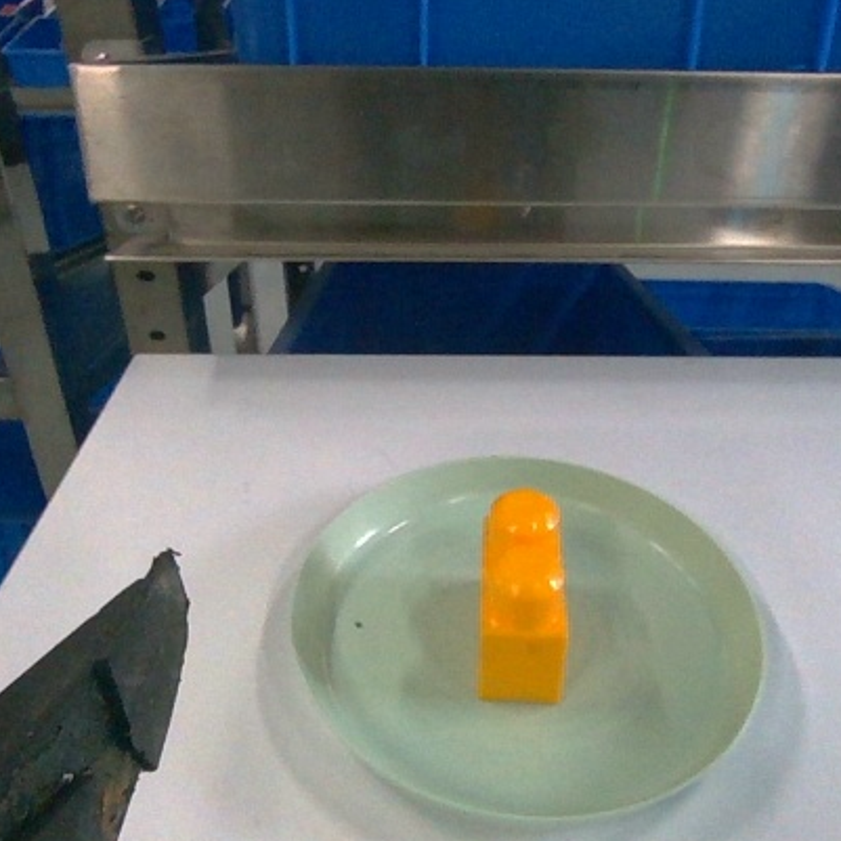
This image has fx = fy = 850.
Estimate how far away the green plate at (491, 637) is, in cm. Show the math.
Real size ≈ 17.3 cm
Edges: (294, 637), (762, 637)
Size in pixels = 762 - 294 = 468 px
Distance = focal length × real size / size in pixels = 850 × 17.3 / 468 = 31.4 cm
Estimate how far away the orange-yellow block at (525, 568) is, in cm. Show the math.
Real size ≈ 7.5 cm
Edges: (522, 699), (527, 489)
Size in pixels = √((527 - 522)² + (699 - 489)²) = 210 px
Distance = focal length × real size / size in pixels = 850 × 7.5 / 210 = 30.4 cm
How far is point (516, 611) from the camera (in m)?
0.28
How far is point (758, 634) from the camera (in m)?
0.31
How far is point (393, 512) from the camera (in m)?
0.38
